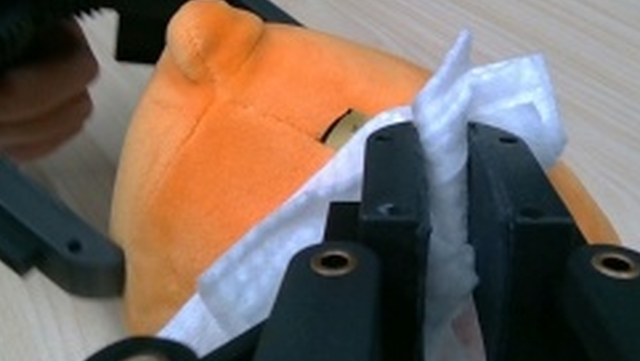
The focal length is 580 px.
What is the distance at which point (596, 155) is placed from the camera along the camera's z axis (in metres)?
0.245

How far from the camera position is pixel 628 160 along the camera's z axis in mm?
240

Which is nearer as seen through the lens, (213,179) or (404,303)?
(404,303)

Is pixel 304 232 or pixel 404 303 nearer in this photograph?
pixel 404 303

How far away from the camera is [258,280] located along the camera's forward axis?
9.8 centimetres

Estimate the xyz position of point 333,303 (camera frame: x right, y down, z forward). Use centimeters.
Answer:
(0.2, 1.3, 6.2)

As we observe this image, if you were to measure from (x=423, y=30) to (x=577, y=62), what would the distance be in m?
0.087

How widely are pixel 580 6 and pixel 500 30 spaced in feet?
0.177

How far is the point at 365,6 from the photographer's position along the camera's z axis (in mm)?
347

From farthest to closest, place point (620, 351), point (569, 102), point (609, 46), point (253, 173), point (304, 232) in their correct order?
point (609, 46) → point (569, 102) → point (253, 173) → point (304, 232) → point (620, 351)

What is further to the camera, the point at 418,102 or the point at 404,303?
the point at 418,102

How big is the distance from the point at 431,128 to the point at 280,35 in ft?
0.233

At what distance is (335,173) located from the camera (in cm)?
9.9

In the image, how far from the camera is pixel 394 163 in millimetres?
86

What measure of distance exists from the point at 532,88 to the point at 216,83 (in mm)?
76

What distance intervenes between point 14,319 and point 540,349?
0.711 ft

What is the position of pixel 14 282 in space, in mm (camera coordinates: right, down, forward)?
(-120, 40, 247)

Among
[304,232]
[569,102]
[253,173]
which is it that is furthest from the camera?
[569,102]

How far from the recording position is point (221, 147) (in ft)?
0.431

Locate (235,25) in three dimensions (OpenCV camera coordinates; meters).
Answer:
(-0.022, -0.041, 0.151)

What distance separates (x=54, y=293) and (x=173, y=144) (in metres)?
0.135

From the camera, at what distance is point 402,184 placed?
80 millimetres

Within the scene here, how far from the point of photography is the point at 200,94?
0.475 feet
